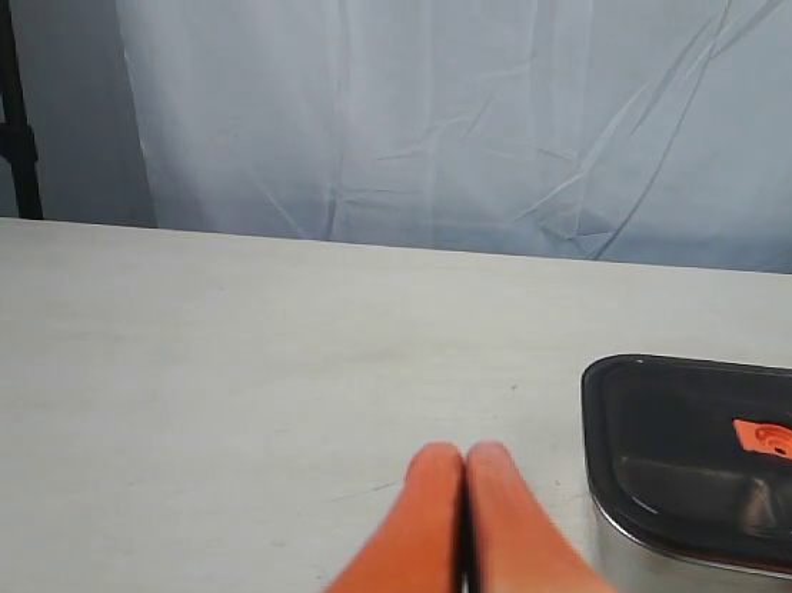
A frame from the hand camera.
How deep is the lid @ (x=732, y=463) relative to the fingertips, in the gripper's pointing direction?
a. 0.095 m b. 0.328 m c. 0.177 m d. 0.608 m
c
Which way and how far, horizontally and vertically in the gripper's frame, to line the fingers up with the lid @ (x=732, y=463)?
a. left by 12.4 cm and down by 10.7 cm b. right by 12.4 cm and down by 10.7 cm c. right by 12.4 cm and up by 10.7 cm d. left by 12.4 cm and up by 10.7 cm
b
